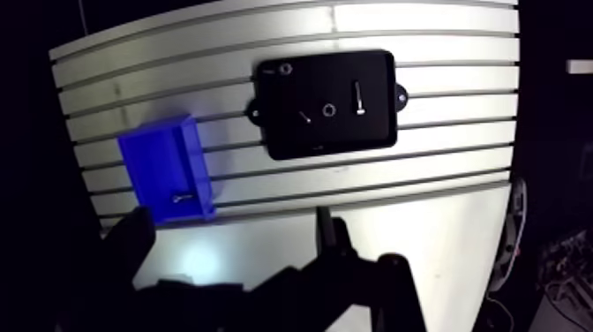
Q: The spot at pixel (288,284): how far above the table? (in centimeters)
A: 41.8 centimetres
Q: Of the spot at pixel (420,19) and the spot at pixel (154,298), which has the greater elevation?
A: the spot at pixel (154,298)
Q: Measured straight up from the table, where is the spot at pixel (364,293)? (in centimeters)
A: 40.3 centimetres
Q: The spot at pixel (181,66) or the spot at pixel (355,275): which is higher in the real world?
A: the spot at pixel (355,275)
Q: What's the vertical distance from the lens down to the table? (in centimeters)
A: 49.7 centimetres
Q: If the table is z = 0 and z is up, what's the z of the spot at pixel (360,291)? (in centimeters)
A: 40.2 centimetres
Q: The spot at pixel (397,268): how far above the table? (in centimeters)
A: 40.7 centimetres
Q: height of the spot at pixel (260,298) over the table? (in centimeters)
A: 42.5 centimetres
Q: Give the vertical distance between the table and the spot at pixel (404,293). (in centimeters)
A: 42.1 centimetres
